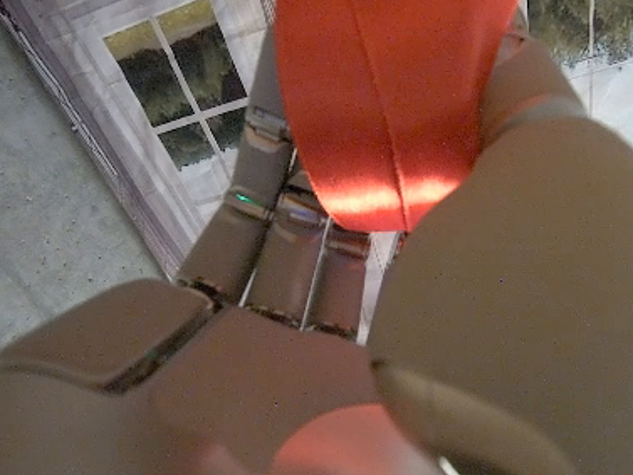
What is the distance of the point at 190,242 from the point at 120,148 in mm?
180

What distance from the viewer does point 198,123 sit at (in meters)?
0.599

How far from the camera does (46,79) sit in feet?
1.993

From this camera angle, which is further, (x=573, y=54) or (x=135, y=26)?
(x=135, y=26)

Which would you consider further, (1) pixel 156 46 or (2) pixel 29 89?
(2) pixel 29 89

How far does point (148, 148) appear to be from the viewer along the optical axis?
0.634 metres

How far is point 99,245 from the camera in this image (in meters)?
0.702

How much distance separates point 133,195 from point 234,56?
0.297 metres

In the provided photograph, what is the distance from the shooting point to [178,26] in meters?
0.531

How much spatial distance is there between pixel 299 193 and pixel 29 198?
0.646m

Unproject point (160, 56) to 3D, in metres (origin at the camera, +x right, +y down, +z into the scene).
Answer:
(-0.211, -0.232, 0.558)

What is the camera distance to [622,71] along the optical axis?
1.428 feet

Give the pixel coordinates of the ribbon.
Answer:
[385, 64]

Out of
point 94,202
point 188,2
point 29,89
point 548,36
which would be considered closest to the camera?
point 548,36

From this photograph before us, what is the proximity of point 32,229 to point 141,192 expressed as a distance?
5.94 inches

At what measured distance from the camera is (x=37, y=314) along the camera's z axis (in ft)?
1.921

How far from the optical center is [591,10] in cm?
41.6

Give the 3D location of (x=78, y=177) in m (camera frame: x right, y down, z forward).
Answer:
(-0.392, -0.093, 0.690)
